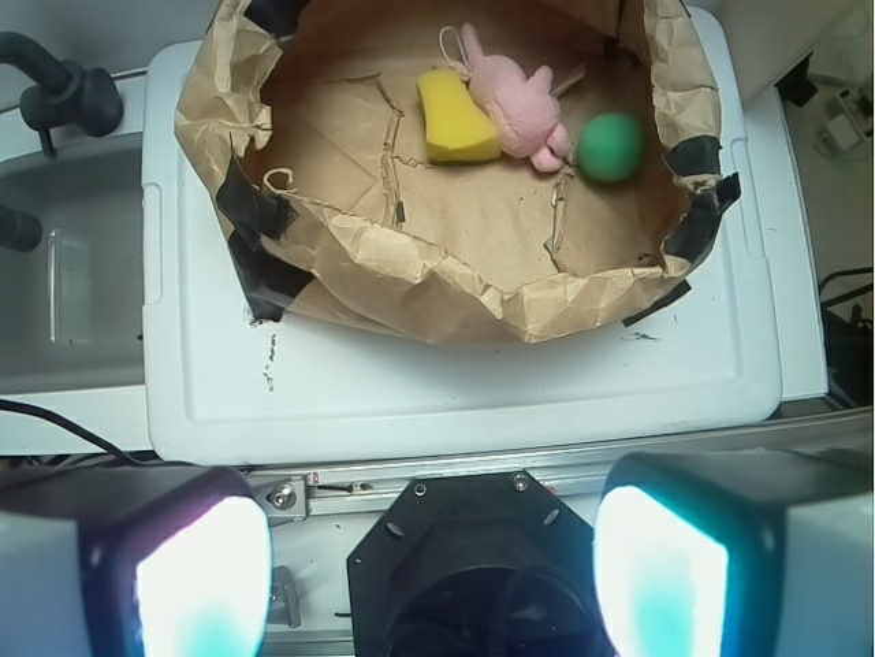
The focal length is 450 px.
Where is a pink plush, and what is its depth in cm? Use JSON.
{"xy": [516, 103], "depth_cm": 26.1}
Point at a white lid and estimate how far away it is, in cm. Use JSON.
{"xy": [451, 385], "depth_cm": 28.2}
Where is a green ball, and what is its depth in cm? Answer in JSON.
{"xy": [609, 145], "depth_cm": 26.1}
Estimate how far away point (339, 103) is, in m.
0.297
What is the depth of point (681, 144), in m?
0.189
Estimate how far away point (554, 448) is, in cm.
27.8
